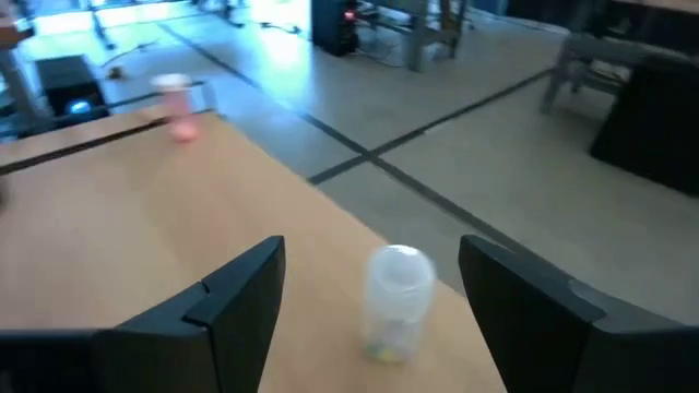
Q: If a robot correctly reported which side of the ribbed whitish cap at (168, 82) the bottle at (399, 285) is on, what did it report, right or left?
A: right
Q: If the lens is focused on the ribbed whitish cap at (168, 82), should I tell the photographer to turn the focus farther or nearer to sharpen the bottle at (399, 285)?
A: nearer
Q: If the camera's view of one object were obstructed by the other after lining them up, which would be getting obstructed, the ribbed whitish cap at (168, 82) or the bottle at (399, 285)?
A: the ribbed whitish cap
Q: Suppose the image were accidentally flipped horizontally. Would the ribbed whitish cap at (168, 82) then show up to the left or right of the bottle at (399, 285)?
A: right
